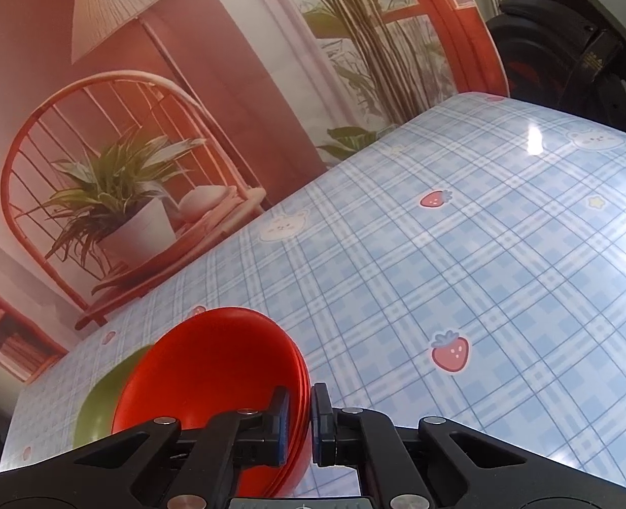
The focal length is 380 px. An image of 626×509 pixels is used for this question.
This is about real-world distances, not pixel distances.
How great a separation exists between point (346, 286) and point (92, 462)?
267 mm

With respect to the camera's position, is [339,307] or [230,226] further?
[230,226]

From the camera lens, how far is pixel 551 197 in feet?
0.894

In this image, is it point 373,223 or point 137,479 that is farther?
point 373,223

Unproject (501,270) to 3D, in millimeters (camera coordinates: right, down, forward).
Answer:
(137, 8, 251)

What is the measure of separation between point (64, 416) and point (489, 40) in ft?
3.005

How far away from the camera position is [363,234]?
35.6cm

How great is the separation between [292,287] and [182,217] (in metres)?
0.361

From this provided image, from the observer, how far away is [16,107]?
0.436m

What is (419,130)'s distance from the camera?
460 millimetres

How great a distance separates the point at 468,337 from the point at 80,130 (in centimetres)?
59.8

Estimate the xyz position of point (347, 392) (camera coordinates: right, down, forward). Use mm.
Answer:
(24, 92, 244)

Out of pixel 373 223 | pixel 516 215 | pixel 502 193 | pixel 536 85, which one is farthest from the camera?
pixel 536 85

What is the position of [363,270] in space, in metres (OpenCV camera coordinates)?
(0.043, 0.013, 0.323)

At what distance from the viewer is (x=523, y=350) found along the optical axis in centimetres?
20.1

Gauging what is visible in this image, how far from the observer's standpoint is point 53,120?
0.473 m

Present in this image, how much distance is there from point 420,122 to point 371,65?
0.595 feet

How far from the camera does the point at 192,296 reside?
43.6 centimetres

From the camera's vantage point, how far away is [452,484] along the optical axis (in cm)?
6.1

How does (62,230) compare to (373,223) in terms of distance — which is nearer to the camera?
(373,223)

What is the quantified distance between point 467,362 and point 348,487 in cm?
10.6

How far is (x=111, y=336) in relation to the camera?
479mm

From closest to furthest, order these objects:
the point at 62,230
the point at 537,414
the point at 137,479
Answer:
the point at 137,479
the point at 537,414
the point at 62,230
